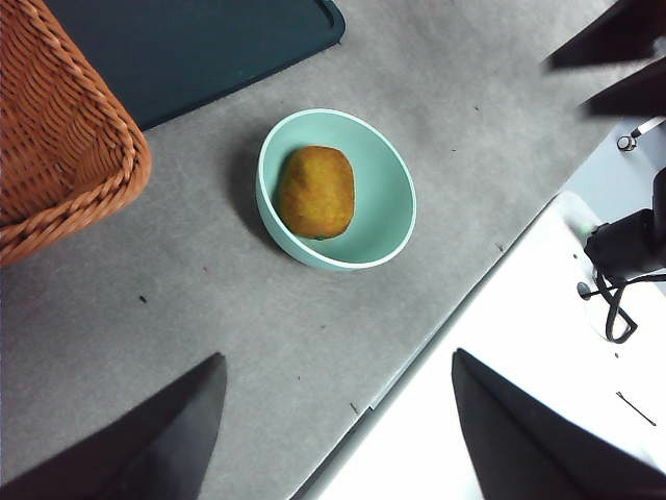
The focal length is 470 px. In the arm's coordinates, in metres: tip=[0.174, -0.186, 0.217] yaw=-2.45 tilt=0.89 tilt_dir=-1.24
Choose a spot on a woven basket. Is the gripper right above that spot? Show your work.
Woven basket: at (62, 156)
Spot straight below the gripper: (213, 434)
Offset right in the picture ≈ -0.111 m
Offset up in the picture ≈ 0.150 m
Picture right, in the arm's axes = (cos(yaw), sin(yaw)) = (cos(-2.45), sin(-2.45)) = (-0.770, -0.638)
Picture up, in the arm's axes = (-sin(yaw), cos(yaw)) = (0.638, -0.770)
Move = offset right × picture right + offset up × picture up = -0.111 × (-0.770, -0.638) + 0.150 × (0.638, -0.770) = (0.181, -0.045) m
Target = tip + move = (0.174, -0.186) + (0.181, -0.045) = (0.355, -0.231) m
Distance to move = √(0.181² + (-0.045)²) = 0.187 m
Lined up (within 0.02 m)? 0.187 ≥ 0.02, so no
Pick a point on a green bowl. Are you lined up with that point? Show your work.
Green bowl: at (387, 232)
Spot straight below the gripper: (213, 434)
Offset right in the picture ≈ 0.107 m
Offset up in the picture ≈ 0.141 m
Picture right, in the arm's axes = (cos(yaw), sin(yaw)) = (cos(-2.45), sin(-2.45)) = (-0.770, -0.638)
Picture up, in the arm's axes = (-sin(yaw), cos(yaw)) = (0.638, -0.770)
Move = offset right × picture right + offset up × picture up = 0.107 × (-0.770, -0.638) + 0.141 × (0.638, -0.770) = (0.008, -0.177) m
Target = tip + move = (0.174, -0.186) + (0.008, -0.177) = (0.182, -0.363) m
Distance to move = √(0.008² + (-0.177)²) = 0.177 m
Lined up (within 0.02 m)? 0.177 ≥ 0.02, so no
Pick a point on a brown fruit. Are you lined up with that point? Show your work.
Brown fruit: at (314, 192)
Spot straight below the gripper: (213, 434)
Offset right in the picture ≈ 0.043 m
Offset up in the picture ≈ 0.153 m
Picture right, in the arm's axes = (cos(yaw), sin(yaw)) = (cos(-2.45), sin(-2.45)) = (-0.770, -0.638)
Picture up, in the arm's axes = (-sin(yaw), cos(yaw)) = (0.638, -0.770)
Move = offset right × picture right + offset up × picture up = 0.043 × (-0.770, -0.638) + 0.153 × (0.638, -0.770) = (0.065, -0.145) m
Target = tip + move = (0.174, -0.186) + (0.065, -0.145) = (0.239, -0.331) m
Distance to move = √(0.065² + (-0.145)²) = 0.159 m
Lined up (within 0.02 m)? 0.159 ≥ 0.02, so no
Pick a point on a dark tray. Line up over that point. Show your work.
Dark tray: at (199, 47)
Spot straight below the gripper: (213, 434)
Offset right in the picture ≈ -0.046 m
Offset up in the picture ≈ 0.281 m
Picture right, in the arm's axes = (cos(yaw), sin(yaw)) = (cos(-2.45), sin(-2.45)) = (-0.770, -0.638)
Picture up, in the arm's axes = (-sin(yaw), cos(yaw)) = (0.638, -0.770)
Move = offset right × picture right + offset up × picture up = -0.046 × (-0.770, -0.638) + 0.281 × (0.638, -0.770) = (0.215, -0.187) m
Target = tip + move = (0.174, -0.186) + (0.215, -0.187) = (0.389, -0.373) m
Distance to move = √(0.215² + (-0.187)²) = 0.285 m
Lined up before the move (within 0.02 m)? 0.285 ≥ 0.02, so no
